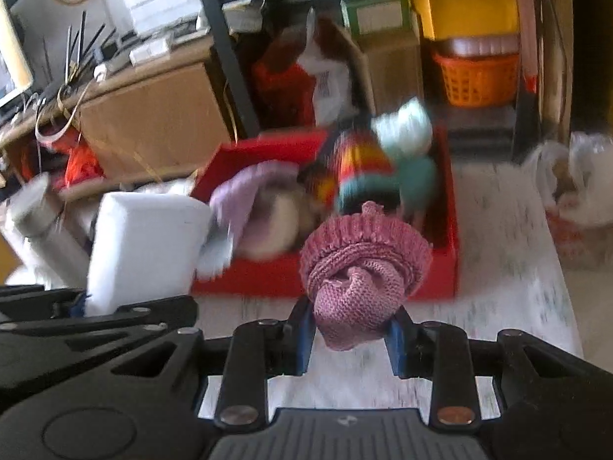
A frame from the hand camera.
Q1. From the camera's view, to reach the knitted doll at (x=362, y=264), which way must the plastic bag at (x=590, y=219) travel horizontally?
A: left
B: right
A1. A: left

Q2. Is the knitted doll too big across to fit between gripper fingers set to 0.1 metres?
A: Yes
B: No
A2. B: No

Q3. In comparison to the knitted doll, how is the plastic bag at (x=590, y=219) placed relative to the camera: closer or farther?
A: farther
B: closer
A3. A: farther

